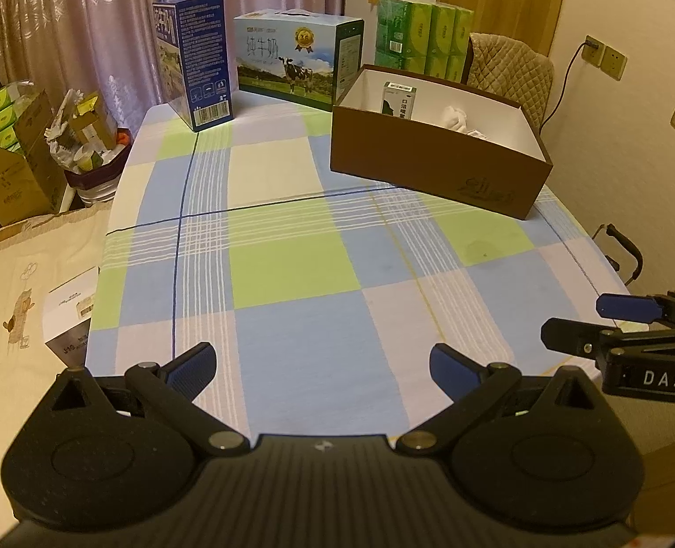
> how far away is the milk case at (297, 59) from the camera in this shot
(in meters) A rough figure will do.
Around 0.59 meters
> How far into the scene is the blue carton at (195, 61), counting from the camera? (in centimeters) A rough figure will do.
Around 47 centimeters
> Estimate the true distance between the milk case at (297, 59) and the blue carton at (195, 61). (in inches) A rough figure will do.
Around 9 inches
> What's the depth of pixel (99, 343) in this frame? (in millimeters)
Around 307 millimeters
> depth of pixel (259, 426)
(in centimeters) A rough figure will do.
Around 28 centimeters
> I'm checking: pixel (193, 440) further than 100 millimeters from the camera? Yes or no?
No
